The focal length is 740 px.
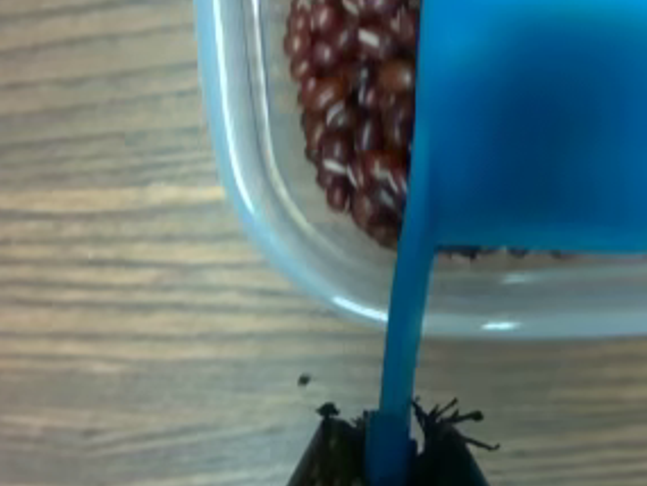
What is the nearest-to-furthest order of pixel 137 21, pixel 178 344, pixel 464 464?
1. pixel 464 464
2. pixel 137 21
3. pixel 178 344

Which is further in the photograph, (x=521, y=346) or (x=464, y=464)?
(x=521, y=346)

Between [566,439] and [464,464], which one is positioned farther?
[566,439]

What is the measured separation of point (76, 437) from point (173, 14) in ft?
0.423

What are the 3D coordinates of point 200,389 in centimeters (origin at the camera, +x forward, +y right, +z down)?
(22.7, -3.5, 4.3)

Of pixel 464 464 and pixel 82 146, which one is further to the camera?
pixel 82 146

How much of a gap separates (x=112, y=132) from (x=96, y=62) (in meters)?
0.020

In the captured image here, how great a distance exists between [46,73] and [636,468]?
206 mm

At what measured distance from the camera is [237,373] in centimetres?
22.4

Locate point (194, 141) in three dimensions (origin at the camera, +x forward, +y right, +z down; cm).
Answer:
(20.9, -3.5, -2.9)

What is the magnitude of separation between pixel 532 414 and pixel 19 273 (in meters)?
0.155

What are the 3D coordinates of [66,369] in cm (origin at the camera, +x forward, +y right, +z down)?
(23.0, -7.5, 3.7)

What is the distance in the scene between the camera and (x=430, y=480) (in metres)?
0.076

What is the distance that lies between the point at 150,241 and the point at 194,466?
7.0cm

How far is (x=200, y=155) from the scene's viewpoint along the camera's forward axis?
210 mm

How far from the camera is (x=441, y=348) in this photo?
21.6 centimetres

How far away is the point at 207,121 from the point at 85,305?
6.6 centimetres

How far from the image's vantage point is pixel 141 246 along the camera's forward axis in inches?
8.60

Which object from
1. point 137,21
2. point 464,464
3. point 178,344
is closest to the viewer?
point 464,464

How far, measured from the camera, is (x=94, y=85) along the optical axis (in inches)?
8.23

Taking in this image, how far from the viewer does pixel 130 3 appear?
0.203 metres

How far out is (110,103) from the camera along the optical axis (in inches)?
8.26

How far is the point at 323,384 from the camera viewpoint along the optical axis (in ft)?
0.728
